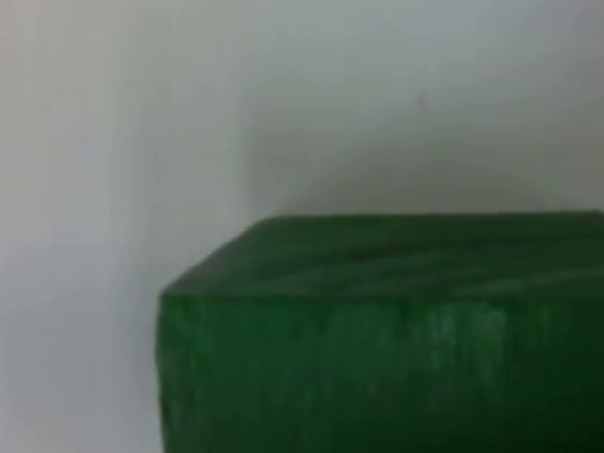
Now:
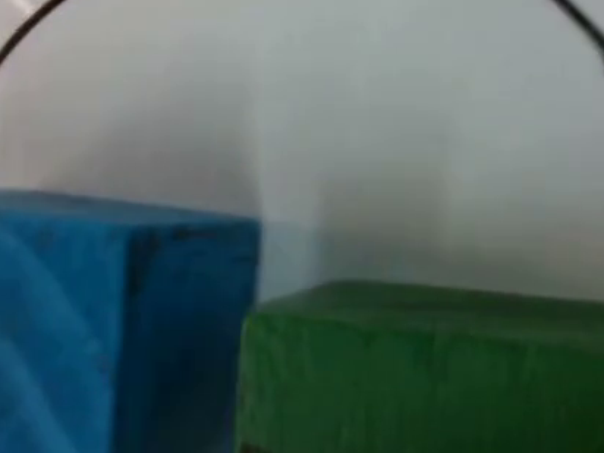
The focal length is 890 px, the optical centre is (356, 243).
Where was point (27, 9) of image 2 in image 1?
out of view
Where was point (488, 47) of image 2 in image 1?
out of view
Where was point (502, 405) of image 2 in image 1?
moved
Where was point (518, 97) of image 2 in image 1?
out of view
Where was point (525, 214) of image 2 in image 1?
out of view
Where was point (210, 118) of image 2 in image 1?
out of view
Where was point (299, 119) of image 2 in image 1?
out of view
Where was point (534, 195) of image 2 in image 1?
out of view
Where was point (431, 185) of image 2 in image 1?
out of view
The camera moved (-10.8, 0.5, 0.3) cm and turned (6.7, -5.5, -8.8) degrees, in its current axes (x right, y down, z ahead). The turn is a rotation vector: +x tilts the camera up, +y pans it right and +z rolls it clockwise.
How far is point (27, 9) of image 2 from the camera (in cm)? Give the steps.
In image 1: out of view, so can't triangulate
Depth: about 18.0 cm
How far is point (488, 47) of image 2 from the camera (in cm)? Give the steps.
In image 1: out of view, so can't triangulate
Depth: about 15.7 cm
